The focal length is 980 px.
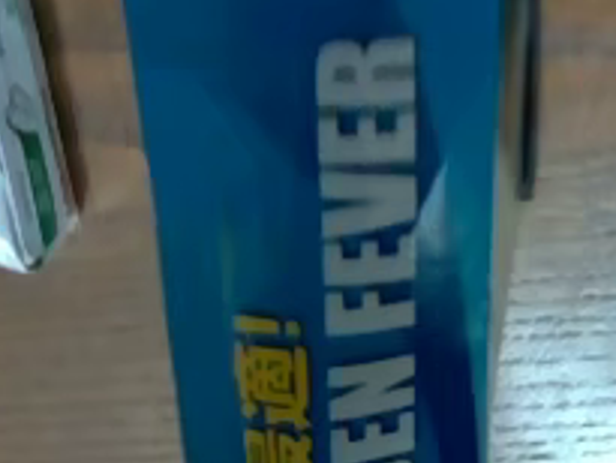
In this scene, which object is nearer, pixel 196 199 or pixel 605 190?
pixel 196 199

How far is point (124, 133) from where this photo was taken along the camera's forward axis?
17.2 cm

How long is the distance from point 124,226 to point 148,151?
121 mm

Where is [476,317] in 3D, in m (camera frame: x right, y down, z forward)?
(0.011, 0.005, 0.062)

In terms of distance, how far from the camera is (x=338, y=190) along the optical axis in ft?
0.187

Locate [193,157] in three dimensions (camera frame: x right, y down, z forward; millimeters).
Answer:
(-7, -4, 58)

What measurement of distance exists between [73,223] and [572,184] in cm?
8.6

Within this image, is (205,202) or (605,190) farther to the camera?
(605,190)

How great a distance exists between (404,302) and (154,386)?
135mm

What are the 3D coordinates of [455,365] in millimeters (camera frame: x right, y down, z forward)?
(10, 9, 62)

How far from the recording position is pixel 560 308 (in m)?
0.169

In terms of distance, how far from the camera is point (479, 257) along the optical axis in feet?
0.196

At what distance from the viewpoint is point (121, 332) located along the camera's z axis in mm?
185

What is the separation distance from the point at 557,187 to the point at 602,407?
0.140 feet

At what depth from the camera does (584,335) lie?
0.170 metres

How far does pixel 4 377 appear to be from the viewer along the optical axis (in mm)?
193

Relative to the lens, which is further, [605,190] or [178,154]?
[605,190]

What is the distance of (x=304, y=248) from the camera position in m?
0.058

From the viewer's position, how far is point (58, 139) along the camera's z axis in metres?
0.170

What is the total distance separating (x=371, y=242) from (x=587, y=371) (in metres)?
0.126
